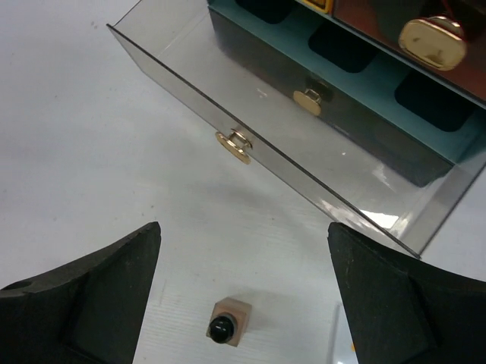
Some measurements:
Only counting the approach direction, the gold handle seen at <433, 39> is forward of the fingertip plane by 4in.
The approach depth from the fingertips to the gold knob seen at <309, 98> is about 9in.
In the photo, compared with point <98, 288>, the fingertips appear higher.
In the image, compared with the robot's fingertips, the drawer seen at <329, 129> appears higher.
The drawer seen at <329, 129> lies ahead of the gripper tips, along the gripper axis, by 9in.
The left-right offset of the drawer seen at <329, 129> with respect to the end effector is 4in to the right.
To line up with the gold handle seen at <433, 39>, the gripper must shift right.
